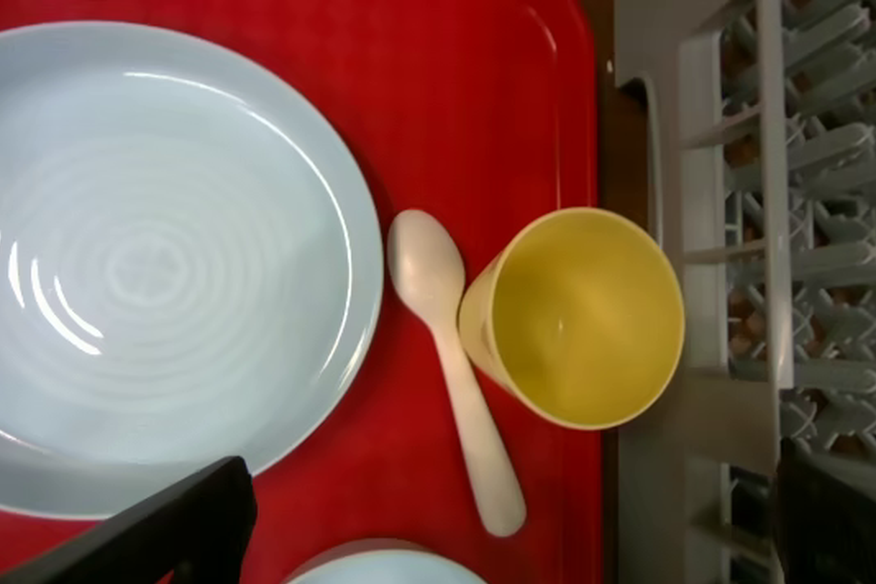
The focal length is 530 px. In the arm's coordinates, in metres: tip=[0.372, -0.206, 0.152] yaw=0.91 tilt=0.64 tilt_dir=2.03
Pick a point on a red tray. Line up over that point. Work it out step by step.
Red tray: pixel (447, 82)
Where the gripper would land: (405, 405)
Offset right in the image ≈ 0.013 m
Offset up in the image ≈ 0.156 m
Image right, in the arm's axes = (cos(yaw), sin(yaw)) = (cos(0.91), sin(0.91)) = (0.614, 0.790)
Image up, in the arm's axes = (-sin(yaw), cos(yaw)) = (-0.790, 0.614)
Move = offset right * image right + offset up * image up = 0.013 * (0.614, 0.790) + 0.156 * (-0.790, 0.614) = (-0.115, 0.106) m
Goal = tip + move = (0.372, -0.206) + (-0.115, 0.106) = (0.257, -0.100) m
Distance to move = sqrt((-0.115)^2 + 0.106^2) = 0.156 m
Lined up already (within 0.02 m)? 0.156 >= 0.02, so no
